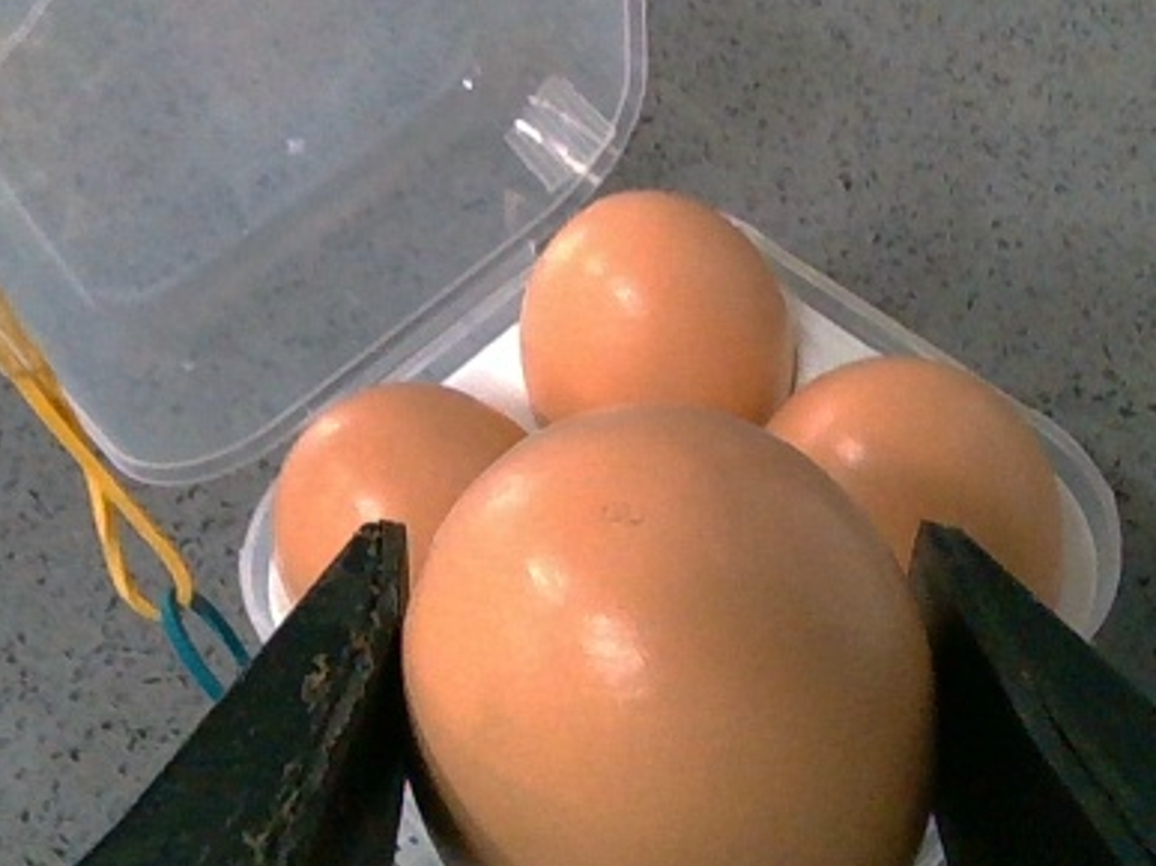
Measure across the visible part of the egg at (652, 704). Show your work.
Real span ≈ 3.7 cm
Edge pixels: (410, 704), (930, 704)
Span in the image = 930 - 410 = 520 px
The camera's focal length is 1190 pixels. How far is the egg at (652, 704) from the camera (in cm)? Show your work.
Distance from the camera = focal length * real span / span in the image = 1190 * 3.7 / 520 = 8.5 cm
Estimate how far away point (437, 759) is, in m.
0.084
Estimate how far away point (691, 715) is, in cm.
7.7
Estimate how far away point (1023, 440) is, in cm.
14.9
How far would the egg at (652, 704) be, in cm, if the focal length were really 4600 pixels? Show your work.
Distance from the camera = focal length * real span / span in the image = 4600 * 3.7 / 520 = 32.7 cm
